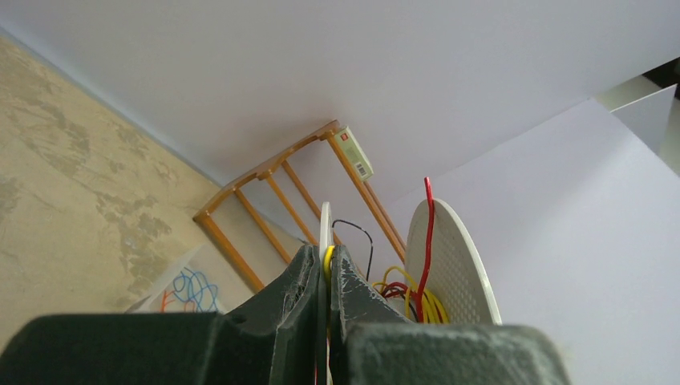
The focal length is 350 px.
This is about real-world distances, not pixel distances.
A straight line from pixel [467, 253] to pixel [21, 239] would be 46.3 cm long.
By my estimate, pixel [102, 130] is 54.9 cm from the camera.
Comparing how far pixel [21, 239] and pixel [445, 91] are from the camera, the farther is pixel [445, 91].
